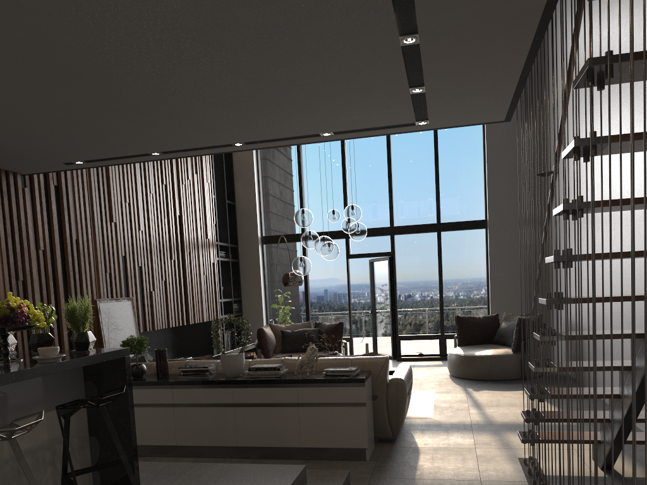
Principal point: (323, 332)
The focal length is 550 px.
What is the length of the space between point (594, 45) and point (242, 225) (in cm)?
659

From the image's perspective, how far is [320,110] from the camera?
375cm

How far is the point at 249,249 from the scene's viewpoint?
10792mm

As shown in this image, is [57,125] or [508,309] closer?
[57,125]

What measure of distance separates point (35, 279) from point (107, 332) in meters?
1.17

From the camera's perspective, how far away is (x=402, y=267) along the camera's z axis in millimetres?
10448

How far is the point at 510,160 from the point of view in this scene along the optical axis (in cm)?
961

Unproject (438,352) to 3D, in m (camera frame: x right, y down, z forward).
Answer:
(2.16, 0.37, 10.42)

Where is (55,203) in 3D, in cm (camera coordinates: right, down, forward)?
(-269, -129, 555)

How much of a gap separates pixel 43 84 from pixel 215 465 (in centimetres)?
258

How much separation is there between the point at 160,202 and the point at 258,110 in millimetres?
4317

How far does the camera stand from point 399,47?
2808mm

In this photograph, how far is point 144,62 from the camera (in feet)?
9.28

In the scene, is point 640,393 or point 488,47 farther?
point 640,393

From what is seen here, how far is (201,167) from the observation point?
893 cm

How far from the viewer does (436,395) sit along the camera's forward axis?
7075 millimetres

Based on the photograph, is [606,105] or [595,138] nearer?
[595,138]

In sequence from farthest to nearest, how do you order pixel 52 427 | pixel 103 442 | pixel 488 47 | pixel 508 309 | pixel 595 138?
pixel 508 309, pixel 103 442, pixel 52 427, pixel 488 47, pixel 595 138

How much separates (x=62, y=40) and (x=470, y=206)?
8.53m

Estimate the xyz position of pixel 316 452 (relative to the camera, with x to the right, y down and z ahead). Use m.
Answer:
(-0.06, 1.02, 4.68)

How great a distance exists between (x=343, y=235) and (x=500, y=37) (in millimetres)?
7802

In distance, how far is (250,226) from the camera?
35.2 feet

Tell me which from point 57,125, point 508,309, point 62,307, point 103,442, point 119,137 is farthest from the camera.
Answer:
point 508,309
